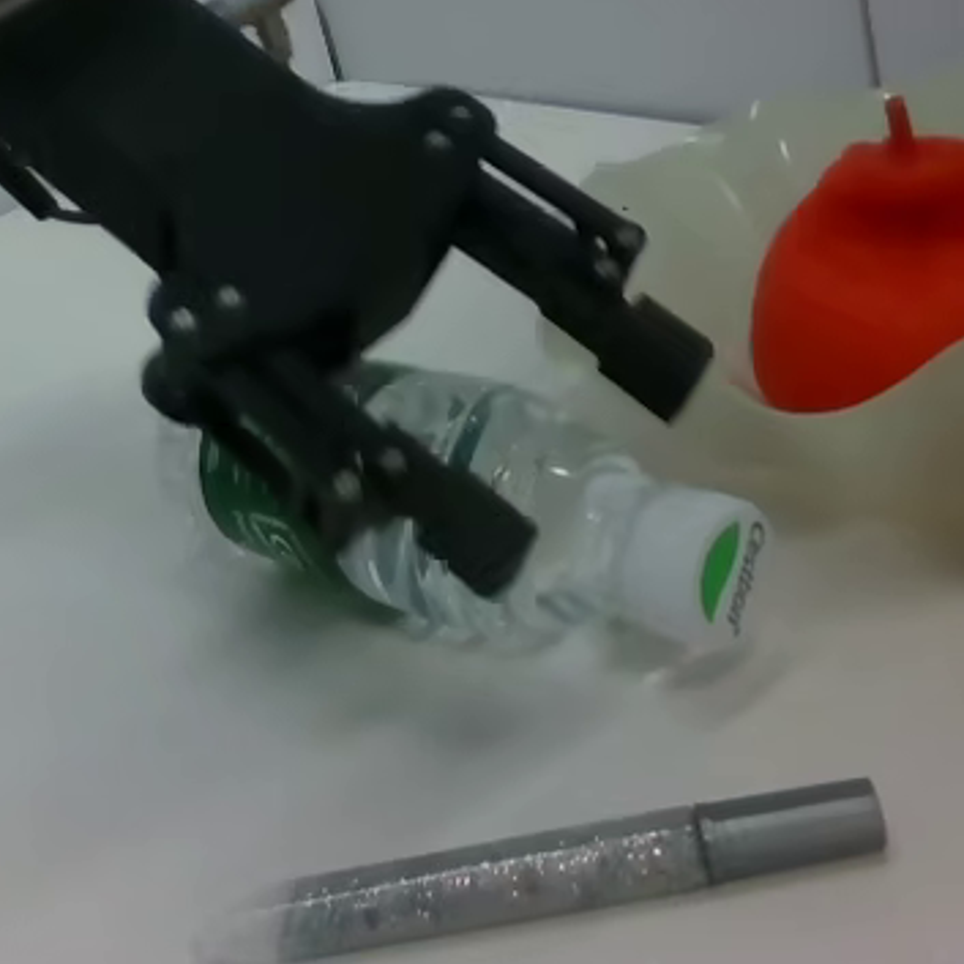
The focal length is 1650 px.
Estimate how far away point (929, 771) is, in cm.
31.8
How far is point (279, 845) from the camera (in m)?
0.350
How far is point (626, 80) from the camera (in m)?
0.746
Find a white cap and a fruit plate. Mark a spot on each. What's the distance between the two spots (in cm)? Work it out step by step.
White cap: pixel (695, 553), depth ≈ 33.9 cm
Fruit plate: pixel (948, 449), depth ≈ 36.5 cm
Difference in the image plane ≈ 6.5 cm
Depth difference = 36.5 - 33.9 = 2.6 cm
Straight-line distance = √(difference in the image plane² + depth difference²) = √(6.5² + 2.6²) = 7.0 cm
